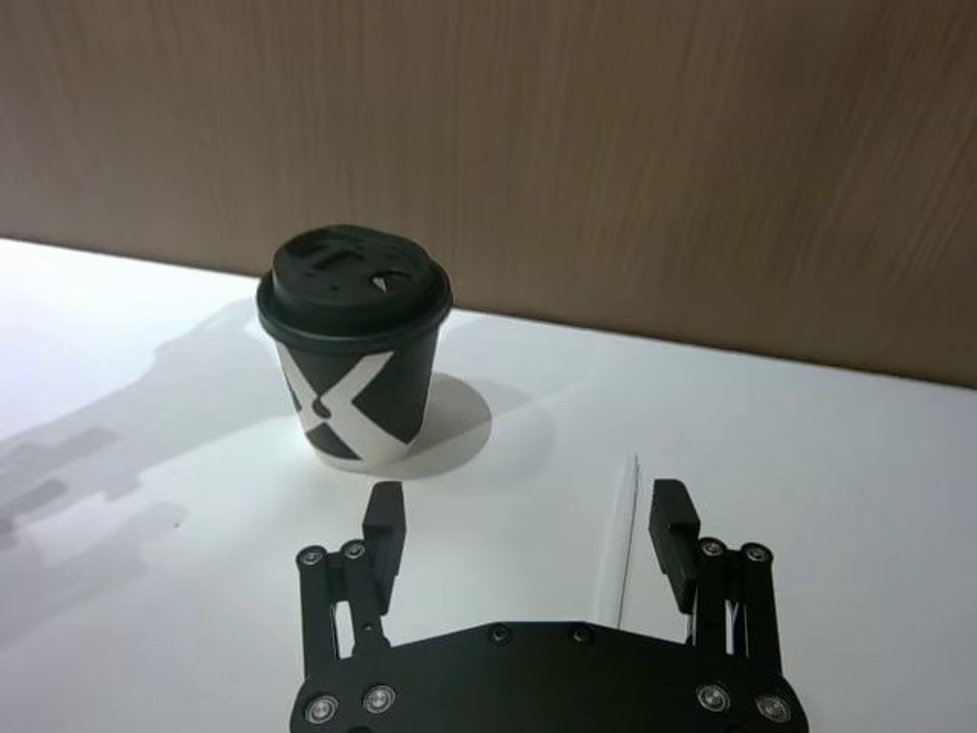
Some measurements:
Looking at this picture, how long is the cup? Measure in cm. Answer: 11.3 centimeters
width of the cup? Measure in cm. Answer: 7.8 centimeters
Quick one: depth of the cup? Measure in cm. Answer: 25.4 centimeters
